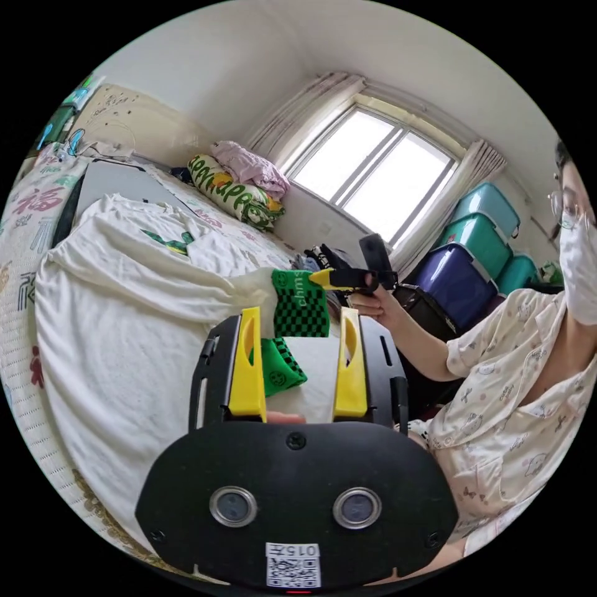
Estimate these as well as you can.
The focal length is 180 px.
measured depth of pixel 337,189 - 2.06 m.
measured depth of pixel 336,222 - 1.90 m.
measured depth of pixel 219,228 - 0.86 m.
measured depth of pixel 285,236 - 2.09 m.
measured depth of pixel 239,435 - 0.05 m.
